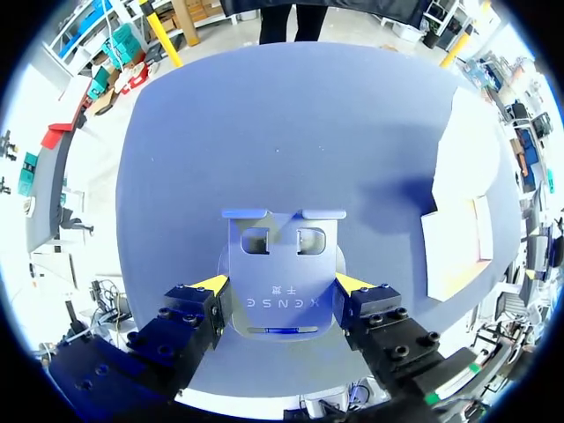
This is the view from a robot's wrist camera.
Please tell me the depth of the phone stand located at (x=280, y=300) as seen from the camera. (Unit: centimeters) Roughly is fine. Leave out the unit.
10
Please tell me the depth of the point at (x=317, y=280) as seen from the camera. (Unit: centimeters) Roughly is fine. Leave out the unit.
10
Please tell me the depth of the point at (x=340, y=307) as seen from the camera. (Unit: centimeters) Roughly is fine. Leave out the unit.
9
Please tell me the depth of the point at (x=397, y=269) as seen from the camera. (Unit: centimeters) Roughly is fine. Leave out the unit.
23
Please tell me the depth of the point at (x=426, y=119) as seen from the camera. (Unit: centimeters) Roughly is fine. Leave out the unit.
27
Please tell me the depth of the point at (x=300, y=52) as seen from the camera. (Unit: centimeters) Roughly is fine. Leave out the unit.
29
